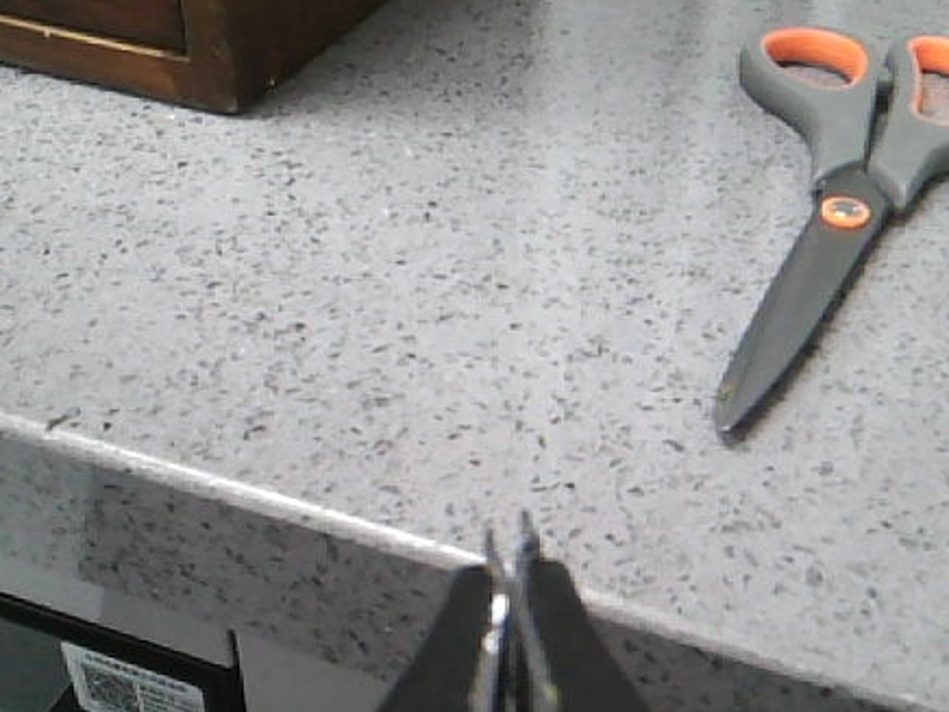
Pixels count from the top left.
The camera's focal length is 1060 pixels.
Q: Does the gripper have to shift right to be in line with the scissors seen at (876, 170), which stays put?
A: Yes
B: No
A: A
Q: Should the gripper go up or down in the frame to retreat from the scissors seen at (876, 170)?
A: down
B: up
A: A
